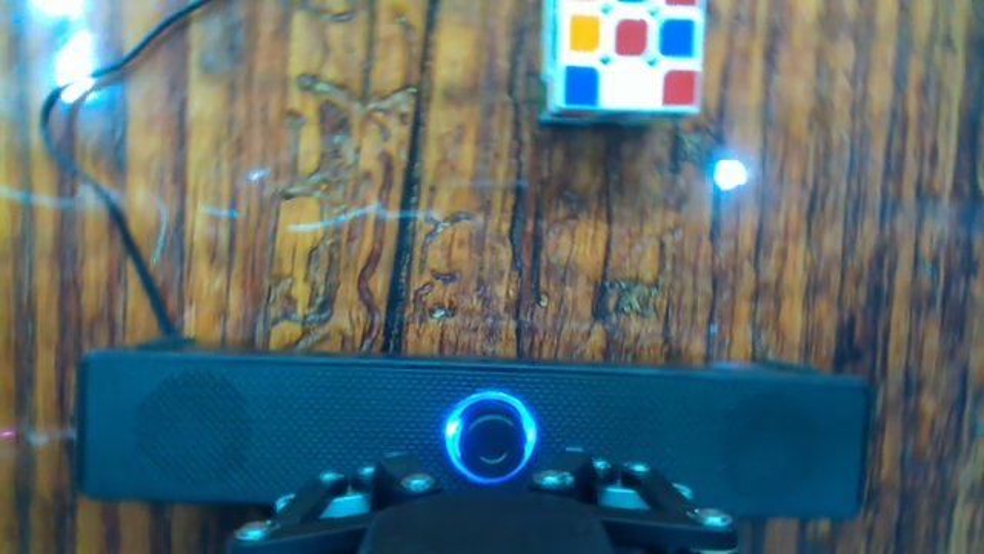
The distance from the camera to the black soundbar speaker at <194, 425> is 0.270 m.
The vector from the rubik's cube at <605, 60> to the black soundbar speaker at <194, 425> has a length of 0.212 m.
